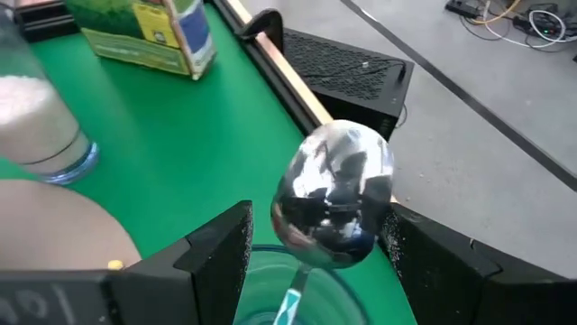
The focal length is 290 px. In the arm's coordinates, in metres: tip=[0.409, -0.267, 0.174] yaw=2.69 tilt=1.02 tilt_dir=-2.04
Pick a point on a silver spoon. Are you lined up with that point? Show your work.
Silver spoon: pixel (335, 195)
Going straight down, the gripper lands at: (321, 213)
Gap right in the picture ≈ 0.004 m
Gap up in the picture ≈ 0.000 m
Picture right, in the arm's axes = (cos(yaw), sin(yaw)) = (cos(2.69), sin(2.69)) = (-0.900, 0.436)
Picture up, in the arm's axes = (-sin(yaw), cos(yaw)) = (-0.436, -0.900)
Move = gap right · picture right + gap up · picture up = 0.004 · (-0.900, 0.436) + 0.000 · (-0.436, -0.900) = (-0.004, 0.002) m
New position = tip + move = (0.409, -0.267) + (-0.004, 0.002) = (0.405, -0.265) m
Length of the move = √((-0.004)² + 0.002²) = 0.004 m
Lined up (within 0.02 m)? 0.004 < 0.02, so yes
